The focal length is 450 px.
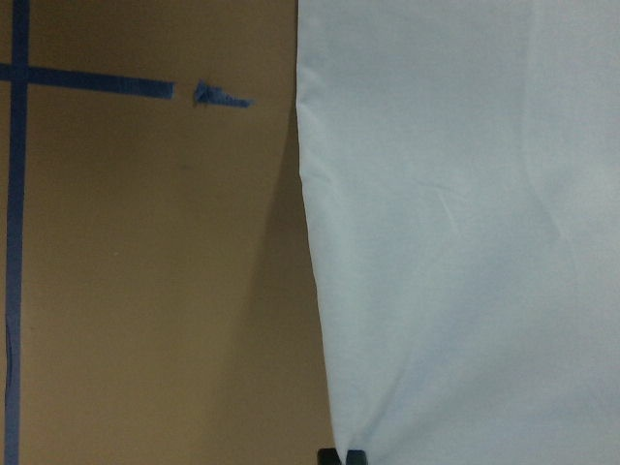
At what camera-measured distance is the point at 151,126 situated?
0.899ft

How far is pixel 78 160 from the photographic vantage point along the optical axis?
276 mm

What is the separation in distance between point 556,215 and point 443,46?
4.99 inches

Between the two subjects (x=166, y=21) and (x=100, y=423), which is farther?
(x=100, y=423)

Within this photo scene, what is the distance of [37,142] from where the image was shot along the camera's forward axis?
27.3 cm

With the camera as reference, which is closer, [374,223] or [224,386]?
[374,223]

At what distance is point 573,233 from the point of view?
286 millimetres

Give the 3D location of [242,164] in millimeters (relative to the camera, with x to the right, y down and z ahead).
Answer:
(-42, -44, 278)

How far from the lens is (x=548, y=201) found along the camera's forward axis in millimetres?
283

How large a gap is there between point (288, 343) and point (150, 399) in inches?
3.93

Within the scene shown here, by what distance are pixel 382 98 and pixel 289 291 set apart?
0.133 m

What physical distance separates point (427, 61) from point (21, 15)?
0.788 feet

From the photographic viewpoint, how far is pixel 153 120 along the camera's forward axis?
274 millimetres

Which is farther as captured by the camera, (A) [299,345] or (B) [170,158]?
(A) [299,345]

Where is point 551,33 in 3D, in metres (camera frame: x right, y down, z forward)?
(0.145, -0.121, 0.270)

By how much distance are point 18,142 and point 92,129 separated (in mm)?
45

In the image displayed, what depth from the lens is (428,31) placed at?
268 millimetres

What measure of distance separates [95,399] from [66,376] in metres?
0.024

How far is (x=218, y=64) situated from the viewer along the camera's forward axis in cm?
27.0

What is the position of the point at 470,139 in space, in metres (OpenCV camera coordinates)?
(0.098, -0.058, 0.277)

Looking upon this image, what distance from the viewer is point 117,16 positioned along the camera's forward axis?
264 mm
